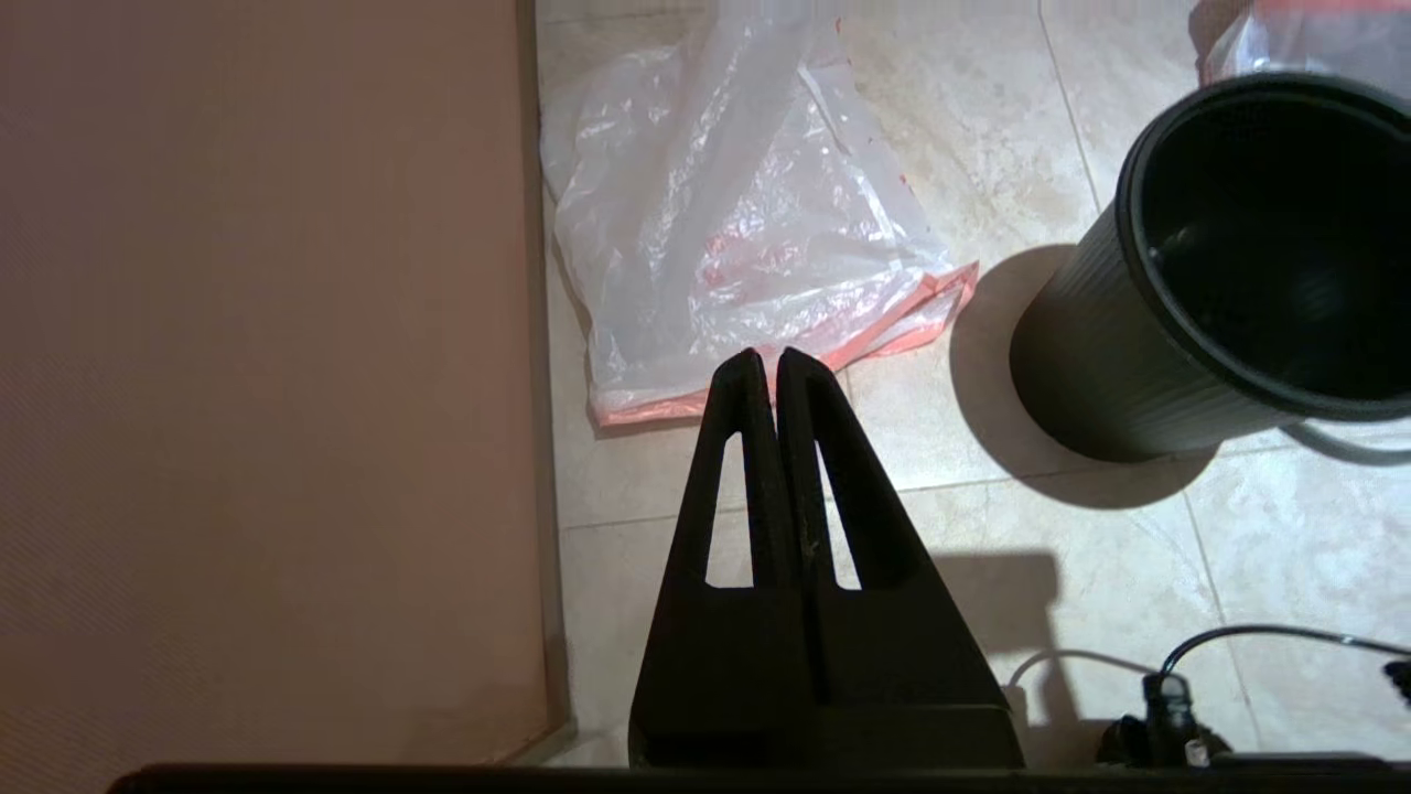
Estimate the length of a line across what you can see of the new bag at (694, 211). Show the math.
Actual size ≈ 37.2 cm
Endpoints: (562, 254), (890, 149)
Size in the image = √((890 - 562)² + (254 - 149)²) = 344 px
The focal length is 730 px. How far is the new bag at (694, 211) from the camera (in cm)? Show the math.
Depth = focal length × actual size / size in the image = 730 × 37.2 / 344 = 78.9 cm
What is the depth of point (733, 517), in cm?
69.3
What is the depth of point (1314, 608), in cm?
65.7
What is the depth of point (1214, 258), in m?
0.657
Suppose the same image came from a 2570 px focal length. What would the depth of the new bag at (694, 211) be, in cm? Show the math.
Depth = focal length × actual size / size in the image = 2570 × 37.2 / 344 = 277.9 cm
